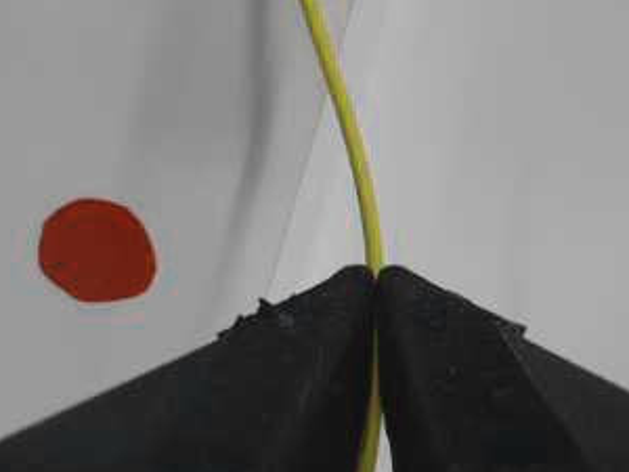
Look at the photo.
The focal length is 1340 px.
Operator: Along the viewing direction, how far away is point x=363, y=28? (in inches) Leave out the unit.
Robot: 8
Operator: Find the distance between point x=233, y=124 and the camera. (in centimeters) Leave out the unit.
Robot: 19
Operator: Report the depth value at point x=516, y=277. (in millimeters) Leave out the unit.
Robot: 215
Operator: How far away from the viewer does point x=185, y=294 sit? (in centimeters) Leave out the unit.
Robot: 19
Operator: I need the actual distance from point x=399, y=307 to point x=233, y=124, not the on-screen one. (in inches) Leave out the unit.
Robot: 2
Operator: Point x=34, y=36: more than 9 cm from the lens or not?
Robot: yes
